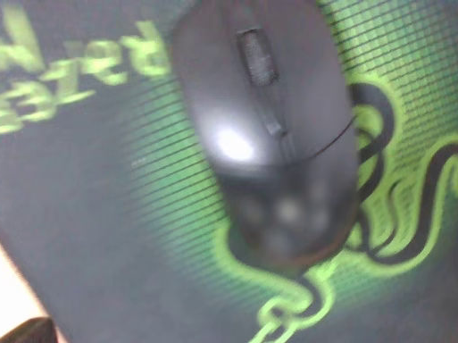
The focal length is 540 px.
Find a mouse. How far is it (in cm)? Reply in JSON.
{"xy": [262, 124], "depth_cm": 18.4}
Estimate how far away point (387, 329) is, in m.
0.26
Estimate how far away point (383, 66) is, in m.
0.22
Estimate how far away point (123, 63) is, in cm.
19.8
